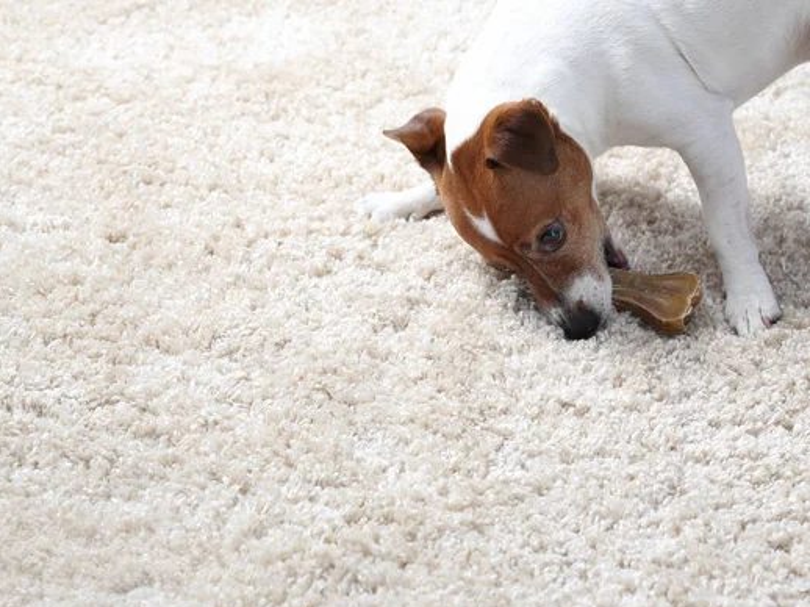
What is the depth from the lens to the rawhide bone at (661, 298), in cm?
219.7
